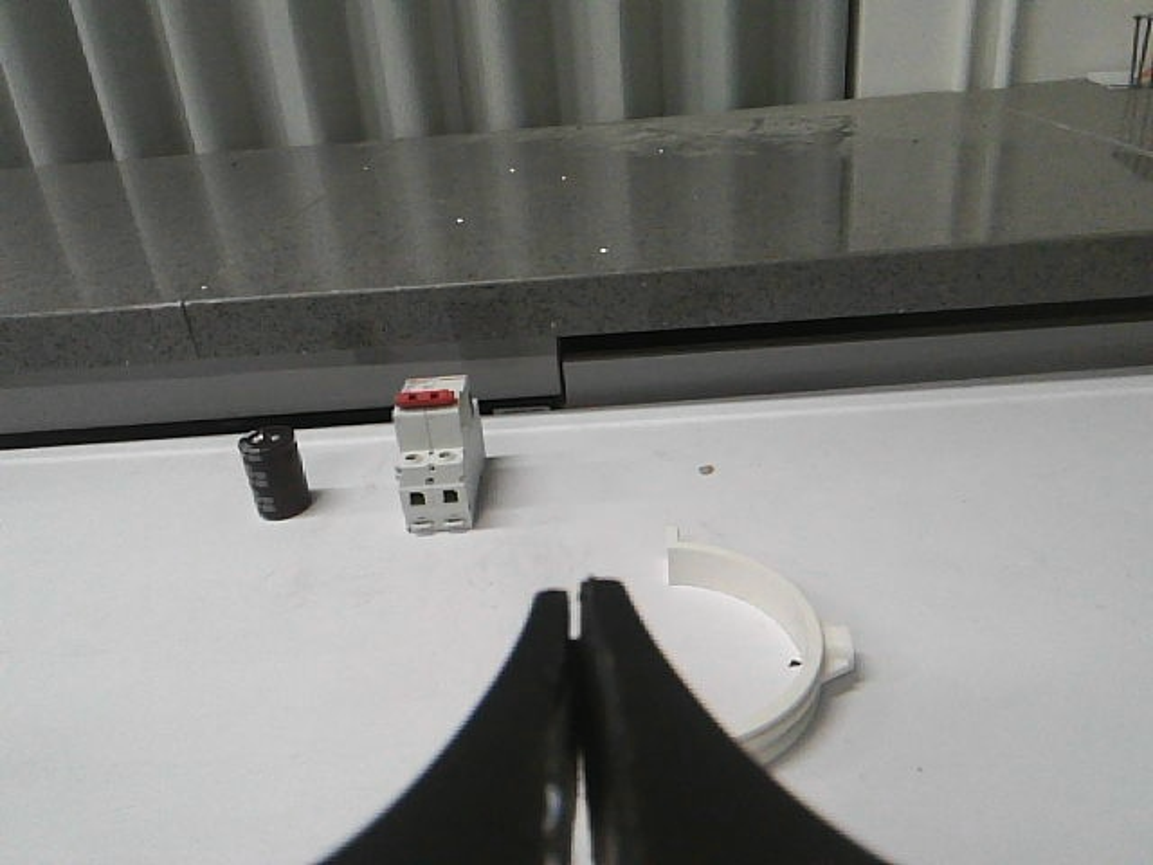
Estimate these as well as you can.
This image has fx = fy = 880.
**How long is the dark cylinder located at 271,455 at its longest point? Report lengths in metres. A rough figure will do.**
0.05 m

